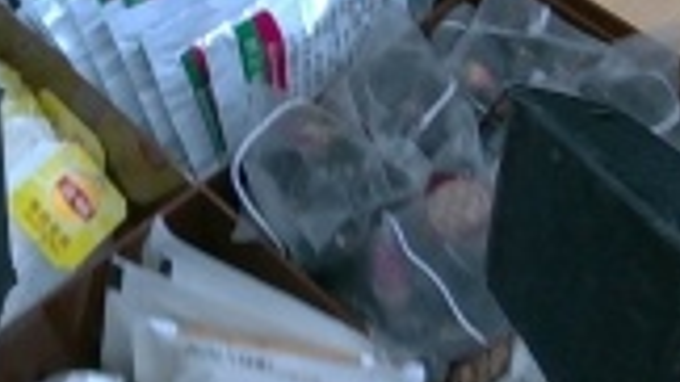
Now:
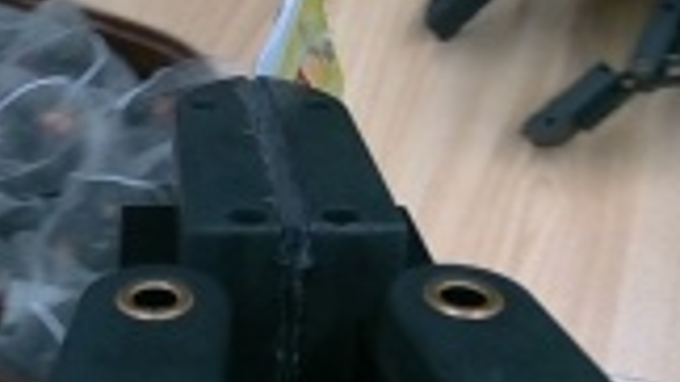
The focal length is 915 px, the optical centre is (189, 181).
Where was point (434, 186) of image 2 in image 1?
out of view
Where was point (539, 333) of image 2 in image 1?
on the gripper
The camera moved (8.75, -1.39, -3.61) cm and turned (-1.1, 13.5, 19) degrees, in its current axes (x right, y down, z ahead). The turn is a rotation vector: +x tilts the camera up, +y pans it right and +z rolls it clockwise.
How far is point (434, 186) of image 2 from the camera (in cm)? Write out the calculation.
Same point in image 1: out of view, so can't triangulate
Depth by eye ≈ 35.2 cm
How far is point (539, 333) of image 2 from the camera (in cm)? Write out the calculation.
Same point in image 1: it moves with the camera, so can't triangulate
Depth by eye ≈ 7.4 cm
